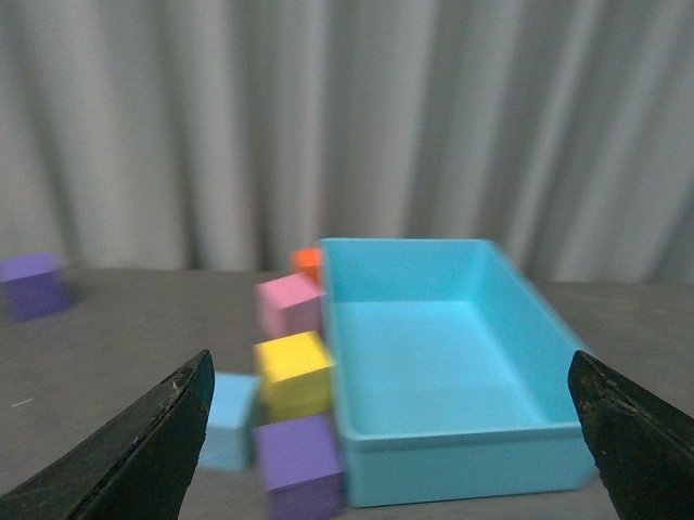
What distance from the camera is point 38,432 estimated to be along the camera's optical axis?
403 mm

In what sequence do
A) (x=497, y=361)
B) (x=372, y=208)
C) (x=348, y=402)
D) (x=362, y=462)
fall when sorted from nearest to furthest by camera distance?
(x=362, y=462) < (x=348, y=402) < (x=497, y=361) < (x=372, y=208)

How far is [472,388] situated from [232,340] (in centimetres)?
29.2

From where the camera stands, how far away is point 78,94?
1.819 feet

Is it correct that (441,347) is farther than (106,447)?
Yes

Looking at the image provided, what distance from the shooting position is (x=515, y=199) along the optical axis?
27.87 inches

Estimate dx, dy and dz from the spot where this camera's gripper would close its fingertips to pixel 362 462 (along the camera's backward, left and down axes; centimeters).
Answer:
(-22.2, -0.3, 12.5)

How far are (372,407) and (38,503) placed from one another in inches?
16.45

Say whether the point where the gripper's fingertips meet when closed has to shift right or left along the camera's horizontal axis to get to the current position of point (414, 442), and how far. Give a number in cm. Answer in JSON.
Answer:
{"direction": "right", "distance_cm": 4.1}

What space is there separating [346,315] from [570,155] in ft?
1.427

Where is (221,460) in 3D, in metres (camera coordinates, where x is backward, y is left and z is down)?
(-0.379, 0.111, 0.173)

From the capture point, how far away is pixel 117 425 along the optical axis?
0.073m

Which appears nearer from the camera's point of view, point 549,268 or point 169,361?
point 169,361

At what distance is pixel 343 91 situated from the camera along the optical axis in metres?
0.614

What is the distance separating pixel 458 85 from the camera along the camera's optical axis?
0.632m

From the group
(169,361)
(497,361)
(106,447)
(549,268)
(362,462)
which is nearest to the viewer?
(106,447)

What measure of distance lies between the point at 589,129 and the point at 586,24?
0.521ft

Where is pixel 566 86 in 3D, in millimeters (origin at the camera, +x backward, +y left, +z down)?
(-600, -307, -252)

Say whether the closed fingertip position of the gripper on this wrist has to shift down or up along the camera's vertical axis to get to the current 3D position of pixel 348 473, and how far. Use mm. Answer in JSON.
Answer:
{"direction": "down", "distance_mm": 144}

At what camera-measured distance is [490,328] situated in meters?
0.582

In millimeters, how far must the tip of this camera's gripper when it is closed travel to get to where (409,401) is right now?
390

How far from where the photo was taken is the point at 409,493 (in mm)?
353

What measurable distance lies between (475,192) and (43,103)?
61.9 cm

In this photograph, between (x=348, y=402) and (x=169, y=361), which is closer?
(x=348, y=402)

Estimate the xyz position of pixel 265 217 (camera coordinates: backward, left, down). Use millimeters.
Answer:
(-701, 134, -78)

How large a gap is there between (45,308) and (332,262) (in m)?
0.376

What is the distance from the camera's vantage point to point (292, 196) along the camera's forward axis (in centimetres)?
68.1
